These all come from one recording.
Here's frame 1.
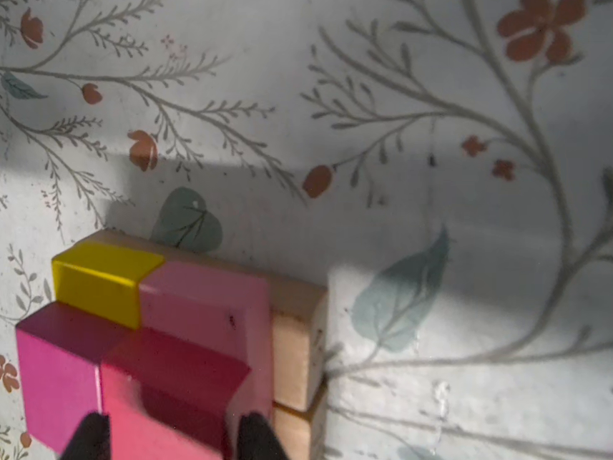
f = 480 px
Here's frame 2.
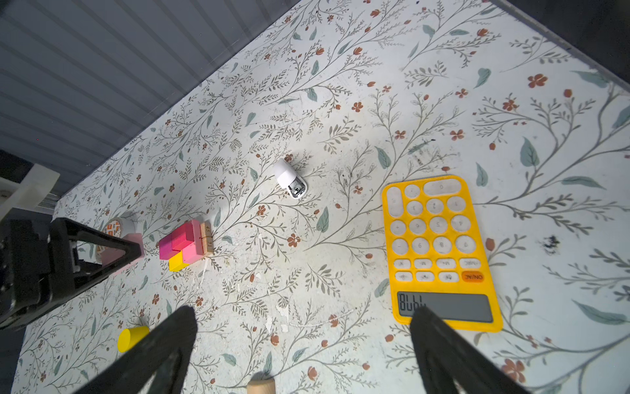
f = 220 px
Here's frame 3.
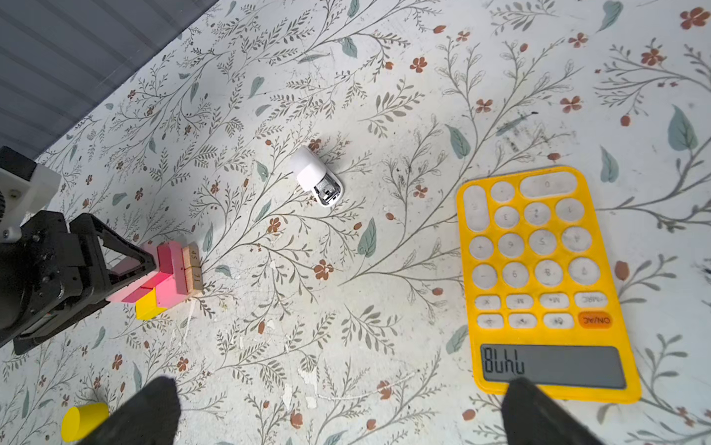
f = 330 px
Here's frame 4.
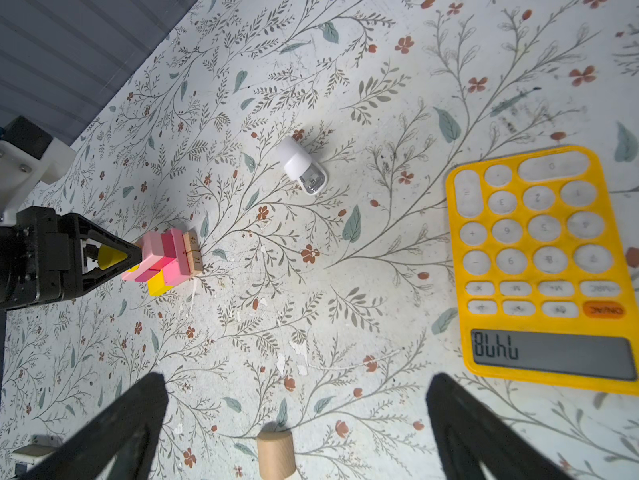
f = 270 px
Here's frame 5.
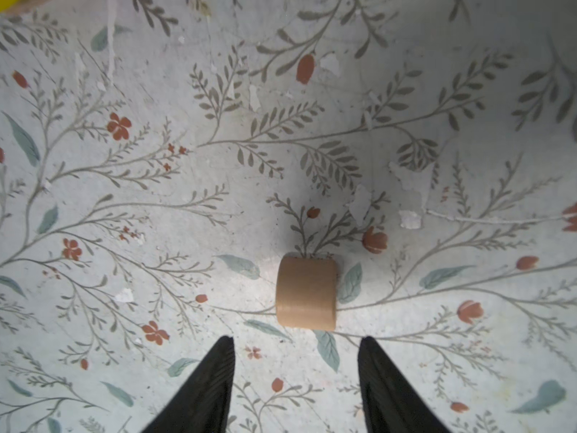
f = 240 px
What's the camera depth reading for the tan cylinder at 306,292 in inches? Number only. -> 4.6
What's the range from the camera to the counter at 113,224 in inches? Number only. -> 5.9
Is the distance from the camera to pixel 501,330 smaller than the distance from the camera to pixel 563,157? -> No
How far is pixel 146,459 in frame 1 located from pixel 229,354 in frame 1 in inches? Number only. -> 1.1
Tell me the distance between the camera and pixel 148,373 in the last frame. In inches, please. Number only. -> 7.1
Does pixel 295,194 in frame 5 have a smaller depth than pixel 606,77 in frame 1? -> No
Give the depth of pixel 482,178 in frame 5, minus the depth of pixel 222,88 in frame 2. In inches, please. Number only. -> -15.9
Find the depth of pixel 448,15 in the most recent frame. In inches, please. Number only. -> 3.5
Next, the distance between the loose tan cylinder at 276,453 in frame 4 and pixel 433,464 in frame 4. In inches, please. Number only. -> 5.0
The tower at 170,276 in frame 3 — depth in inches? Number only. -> 13.4
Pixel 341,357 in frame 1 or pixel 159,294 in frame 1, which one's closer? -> pixel 159,294 in frame 1
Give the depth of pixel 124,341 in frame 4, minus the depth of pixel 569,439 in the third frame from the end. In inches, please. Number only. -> 11.5
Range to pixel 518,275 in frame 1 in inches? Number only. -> 4.5
